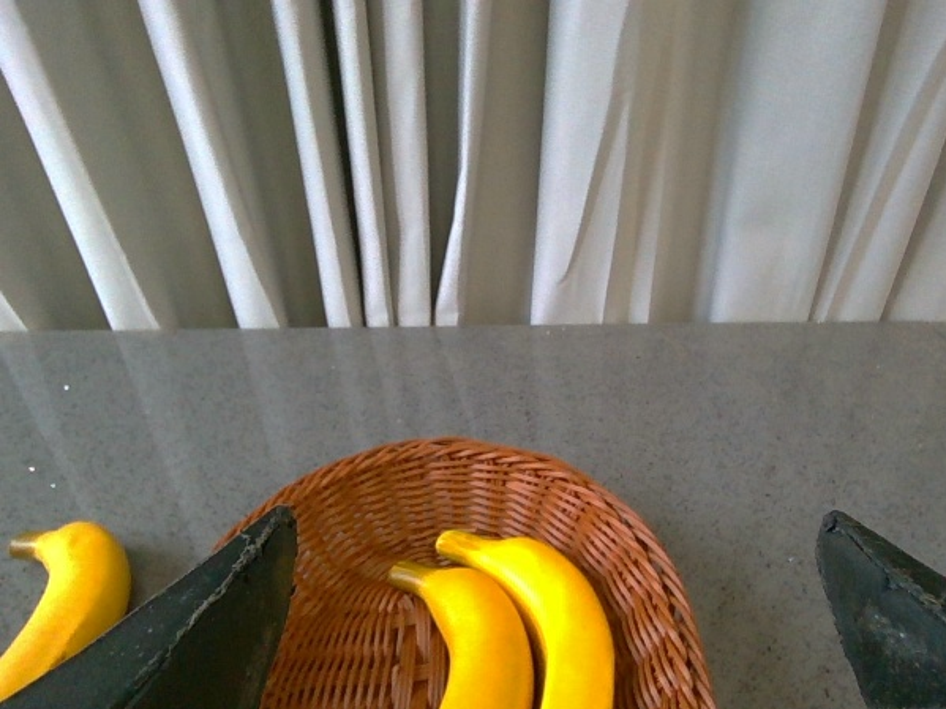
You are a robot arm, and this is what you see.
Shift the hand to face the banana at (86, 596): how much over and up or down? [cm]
Correction is 23.4 cm left and 19.5 cm down.
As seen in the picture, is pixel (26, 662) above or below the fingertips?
In the picture, pixel (26, 662) is below the fingertips.
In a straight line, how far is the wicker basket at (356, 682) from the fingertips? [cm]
That's about 26.4 cm.
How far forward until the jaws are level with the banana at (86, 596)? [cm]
15.7 cm forward.
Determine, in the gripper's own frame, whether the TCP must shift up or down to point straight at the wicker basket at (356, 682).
Move down.
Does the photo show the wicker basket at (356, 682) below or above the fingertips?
In the photo, the wicker basket at (356, 682) is below the fingertips.
